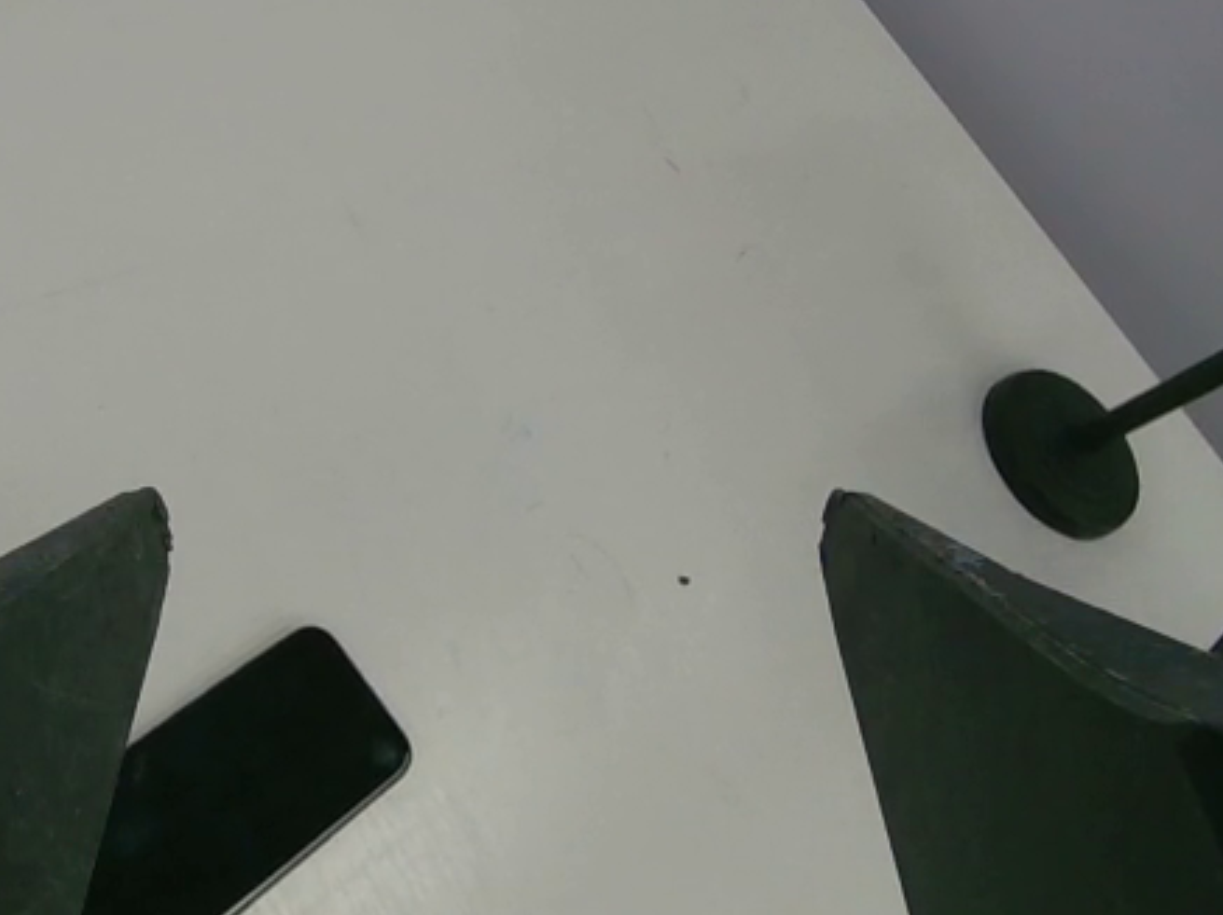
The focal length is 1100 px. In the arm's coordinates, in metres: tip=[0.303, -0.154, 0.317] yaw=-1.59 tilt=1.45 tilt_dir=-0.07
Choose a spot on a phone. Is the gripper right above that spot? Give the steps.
Phone: pixel (270, 762)
Where the gripper would land: (158, 846)
Gap right in the image ~ 0.035 m
Gap up in the image ~ 0.032 m
Image right, in the arm's axes = (cos(yaw), sin(yaw)) = (cos(-1.59), sin(-1.59)) = (-0.019, -1.000)
Image up, in the arm's axes = (-sin(yaw), cos(yaw)) = (1.000, -0.019)
Move = gap right * image right + gap up * image up = 0.035 * (-0.019, -1.000) + 0.032 * (1.000, -0.019) = (0.031, -0.036) m
Target = tip + move = (0.303, -0.154) + (0.031, -0.036) = (0.334, -0.190) m
Length of the move = sqrt(0.031**2 + (-0.036)**2) = 0.048 m
Lined up (within 0.02 m)? 0.048 >= 0.02, so no
